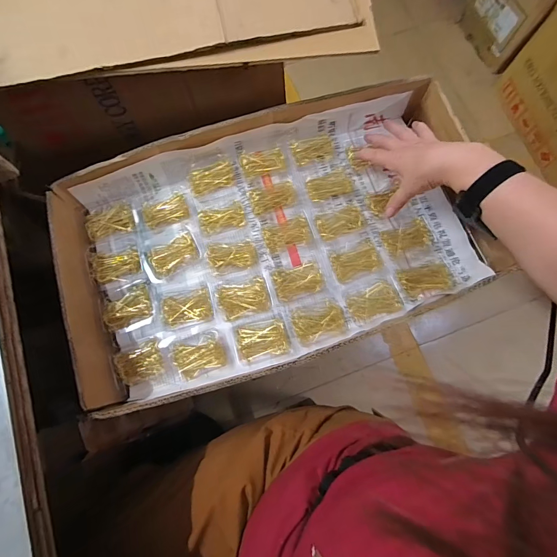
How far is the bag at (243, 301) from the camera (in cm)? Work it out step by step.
Endpoints: (218, 305), (268, 291)
Physical span ~ 7.6 cm
Span in pixels = sqrt((268 - 218)**2 + (305 - 291)**2) = 52 px
Focal length ~ 340 px
Distance from the camera = focal length * physical span / span in pixels = 340 * 7.6 / 52 = 49.7 cm
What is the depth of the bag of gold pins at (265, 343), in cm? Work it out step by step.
Endpoints: (236, 345), (287, 334)
Physical span ~ 7.3 cm
Span in pixels = sqrt((287 - 236)**2 + (345 - 334)**2) = 52 px
Distance from the camera = focal length * physical span / span in pixels = 340 * 7.3 / 52 = 47.7 cm
